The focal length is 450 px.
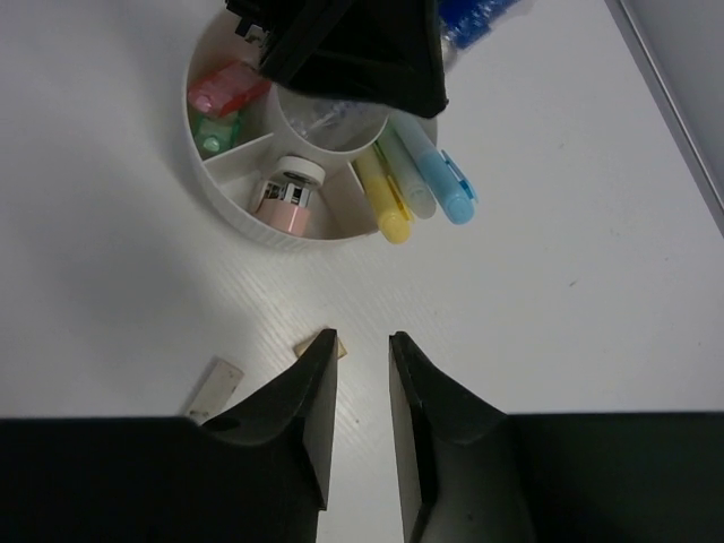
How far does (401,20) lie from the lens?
149 mm

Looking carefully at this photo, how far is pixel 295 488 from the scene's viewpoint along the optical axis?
74mm

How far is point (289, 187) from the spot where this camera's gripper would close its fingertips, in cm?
12.4

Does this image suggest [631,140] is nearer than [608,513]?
No

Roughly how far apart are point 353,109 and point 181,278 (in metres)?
0.169

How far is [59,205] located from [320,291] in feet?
0.598

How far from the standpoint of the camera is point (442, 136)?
38.5cm

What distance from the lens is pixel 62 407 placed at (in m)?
0.281

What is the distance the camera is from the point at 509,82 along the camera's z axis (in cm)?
41.2

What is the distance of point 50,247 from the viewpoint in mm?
282

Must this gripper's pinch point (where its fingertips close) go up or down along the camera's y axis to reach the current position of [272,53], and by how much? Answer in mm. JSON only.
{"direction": "up", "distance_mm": 96}

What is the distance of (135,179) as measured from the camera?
30.1 cm

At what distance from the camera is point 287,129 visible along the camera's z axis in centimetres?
22.0

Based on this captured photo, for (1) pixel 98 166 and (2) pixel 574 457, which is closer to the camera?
(2) pixel 574 457

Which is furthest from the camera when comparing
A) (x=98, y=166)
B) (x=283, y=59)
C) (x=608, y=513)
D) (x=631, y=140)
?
(x=631, y=140)

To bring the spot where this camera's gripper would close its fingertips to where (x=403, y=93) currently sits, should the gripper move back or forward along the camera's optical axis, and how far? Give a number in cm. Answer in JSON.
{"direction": "forward", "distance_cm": 3.4}

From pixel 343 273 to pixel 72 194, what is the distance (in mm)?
191

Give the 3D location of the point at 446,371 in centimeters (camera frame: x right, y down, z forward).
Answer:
(6.4, 8.0, 37.7)

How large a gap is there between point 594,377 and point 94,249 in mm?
442

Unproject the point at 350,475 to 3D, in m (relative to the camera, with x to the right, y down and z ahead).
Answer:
(-0.016, 0.154, 0.344)

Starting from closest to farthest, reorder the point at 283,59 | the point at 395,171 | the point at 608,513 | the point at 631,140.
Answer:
the point at 608,513
the point at 283,59
the point at 395,171
the point at 631,140

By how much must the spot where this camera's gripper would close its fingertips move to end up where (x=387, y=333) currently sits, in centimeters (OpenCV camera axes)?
(1.7, 2.4, 21.1)

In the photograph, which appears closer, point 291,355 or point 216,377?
point 216,377

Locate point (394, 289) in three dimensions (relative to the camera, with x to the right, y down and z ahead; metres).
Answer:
(0.019, 0.010, 0.364)

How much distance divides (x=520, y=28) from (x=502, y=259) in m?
0.222

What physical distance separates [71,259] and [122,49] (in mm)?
148

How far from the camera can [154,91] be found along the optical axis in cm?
30.7
